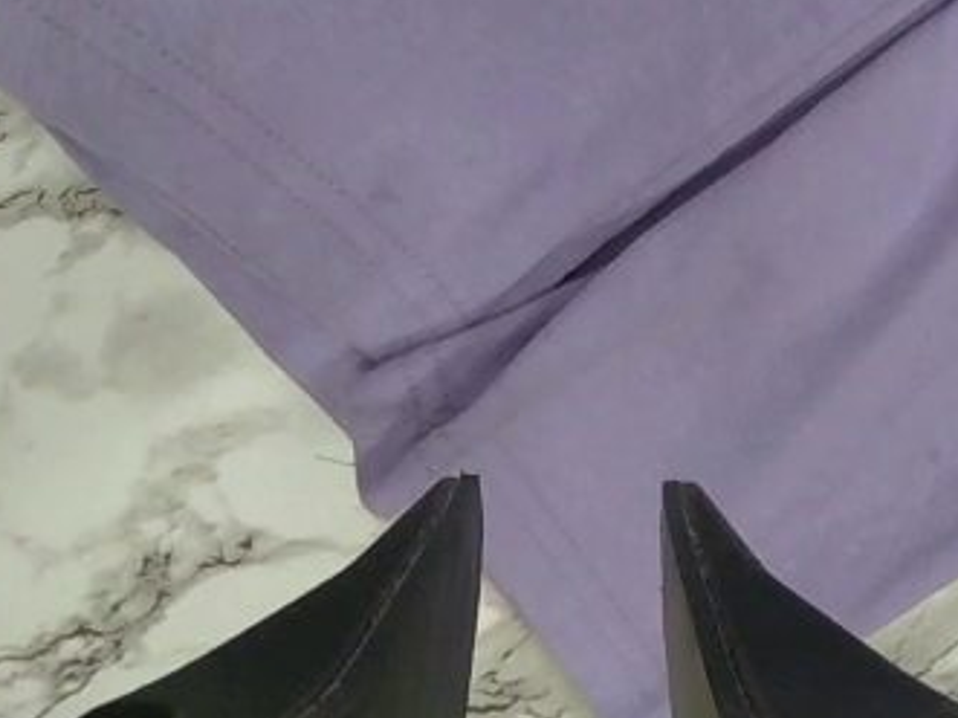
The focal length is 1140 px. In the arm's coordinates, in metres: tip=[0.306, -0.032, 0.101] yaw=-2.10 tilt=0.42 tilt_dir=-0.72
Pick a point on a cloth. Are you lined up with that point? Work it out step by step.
Cloth: pixel (863, 94)
Where the gripper would land: (551, 270)
Offset right in the picture: about 0.060 m
Offset up in the picture: about 0.033 m
Picture right, in the arm's axes = (cos(yaw), sin(yaw)) = (cos(-2.10), sin(-2.10)) = (-0.505, -0.863)
Picture up, in the arm's axes = (-sin(yaw), cos(yaw)) = (0.863, -0.505)
Move = offset right * picture right + offset up * picture up = 0.060 * (-0.505, -0.863) + 0.033 * (0.863, -0.505) = (-0.002, -0.068) m
Target = tip + move = (0.306, -0.032) + (-0.002, -0.068) = (0.304, -0.100) m
Length of the move = sqrt((-0.002)^2 + (-0.068)^2) = 0.068 m
Lined up (within 0.02 m)? 0.068 >= 0.02, so no
